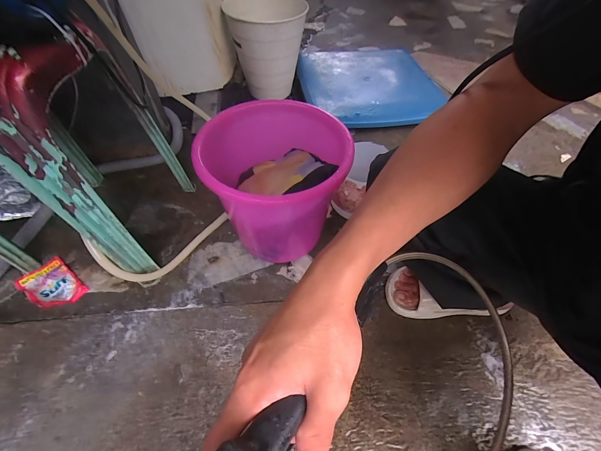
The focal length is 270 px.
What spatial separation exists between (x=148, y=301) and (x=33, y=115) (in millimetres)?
404

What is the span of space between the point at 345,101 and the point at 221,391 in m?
0.923

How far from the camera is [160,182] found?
0.799 meters

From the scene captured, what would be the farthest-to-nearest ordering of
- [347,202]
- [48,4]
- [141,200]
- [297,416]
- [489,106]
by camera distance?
[141,200], [347,202], [48,4], [489,106], [297,416]

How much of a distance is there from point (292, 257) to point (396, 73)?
938 millimetres

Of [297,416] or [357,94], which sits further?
[357,94]

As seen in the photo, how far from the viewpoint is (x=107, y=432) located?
483 millimetres

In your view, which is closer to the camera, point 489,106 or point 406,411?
point 489,106

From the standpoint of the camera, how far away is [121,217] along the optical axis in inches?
28.06

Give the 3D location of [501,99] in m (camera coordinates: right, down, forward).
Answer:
(0.169, -0.106, 0.224)

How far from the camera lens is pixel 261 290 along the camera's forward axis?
0.616 metres

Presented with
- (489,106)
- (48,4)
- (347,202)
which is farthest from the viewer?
(347,202)

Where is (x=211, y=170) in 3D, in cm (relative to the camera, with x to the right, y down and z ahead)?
(-18.6, -11.4, 55.6)

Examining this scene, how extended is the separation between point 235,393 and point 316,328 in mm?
66

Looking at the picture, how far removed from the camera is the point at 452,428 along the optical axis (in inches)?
19.59

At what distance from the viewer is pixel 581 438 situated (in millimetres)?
496

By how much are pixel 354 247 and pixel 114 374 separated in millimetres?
594

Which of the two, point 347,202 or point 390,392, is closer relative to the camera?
point 390,392

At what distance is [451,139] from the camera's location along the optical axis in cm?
22.0

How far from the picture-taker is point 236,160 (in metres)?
0.605

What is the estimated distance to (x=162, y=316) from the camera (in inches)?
22.81

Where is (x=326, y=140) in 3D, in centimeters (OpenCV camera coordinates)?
(5.9, -18.9, 59.0)

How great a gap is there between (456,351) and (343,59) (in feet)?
3.735
